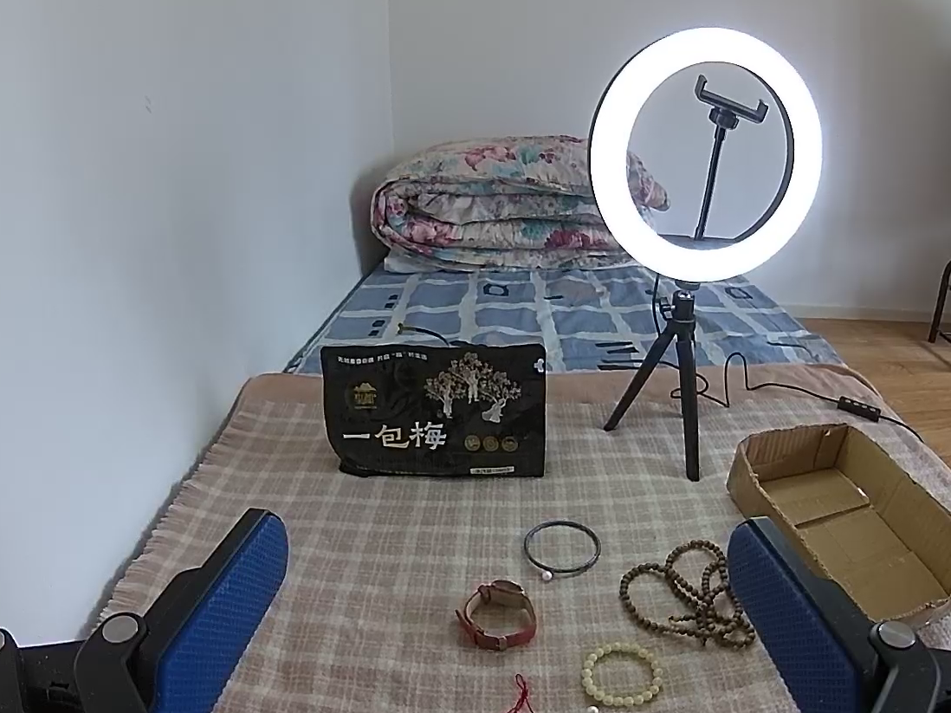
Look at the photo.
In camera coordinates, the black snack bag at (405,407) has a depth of 552 mm.
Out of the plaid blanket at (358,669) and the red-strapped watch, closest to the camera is the plaid blanket.
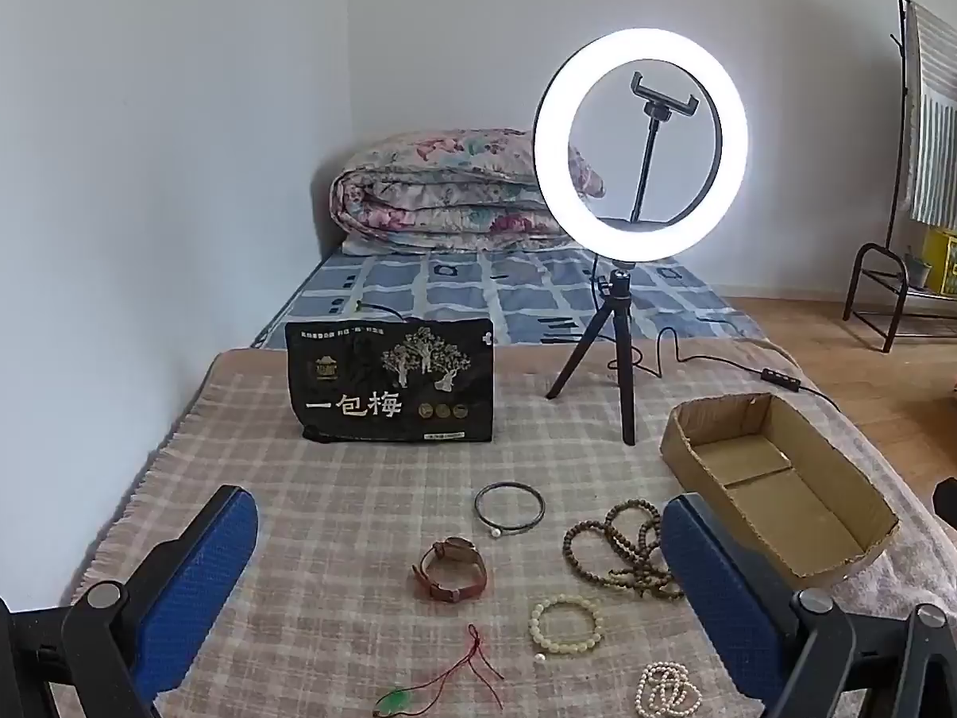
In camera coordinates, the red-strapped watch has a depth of 408 mm.
